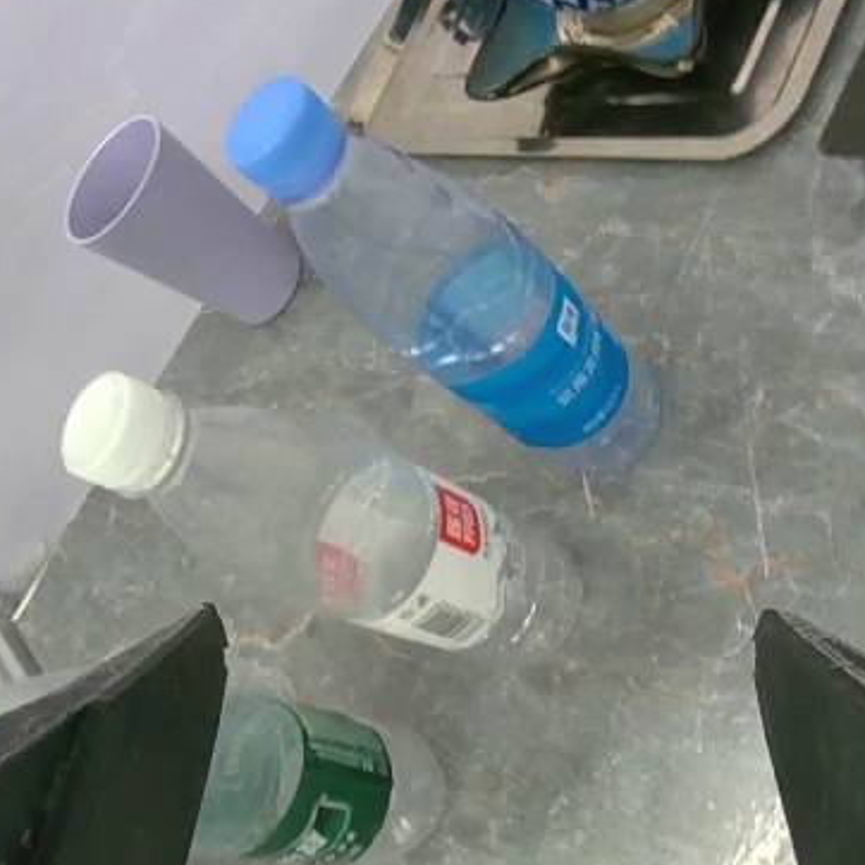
(1) If the arms must not cross, with one working from the image's left and the other from its right, which object goes to the right arm, the bottle at (428, 266) or the blue cap at (285, 139)?
Solution: The bottle.
(2) Which direction would be a mistaken instruction for sliding from the blue cap at (285, 139) over to the bottle at (428, 266) in this image, left or right?
Solution: Left.
